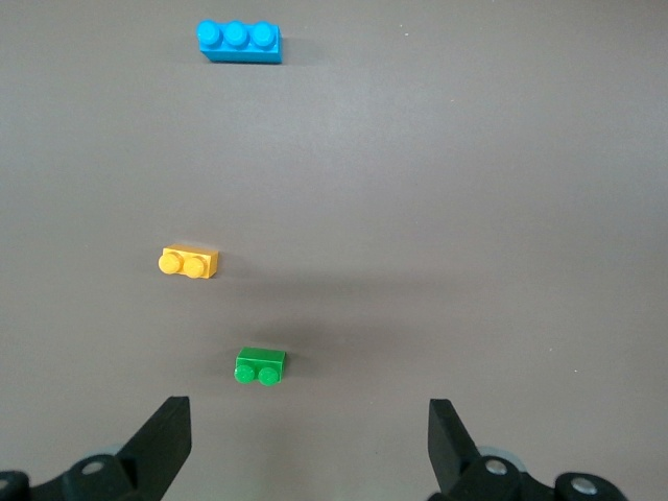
Input: the green two-stud brick at pixel (x=259, y=367) broader than 2 inches
Return JSON.
Output: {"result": true}
Input: In this picture, how far from the camera is the yellow block? Give it in inches. A rough figure will do. Return JSON.
Output: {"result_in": 20}
Input: Pick the nearer of the green two-stud brick at pixel (x=259, y=367) and the blue three-stud brick at pixel (x=240, y=41). Return JSON.
Output: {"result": "blue three-stud brick"}
Input: If I drew a straight line from the yellow block at pixel (x=188, y=261) to the green two-stud brick at pixel (x=259, y=367), how long would it be? Give it in inches. A rough figure will do. Return JSON.
Output: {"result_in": 7}
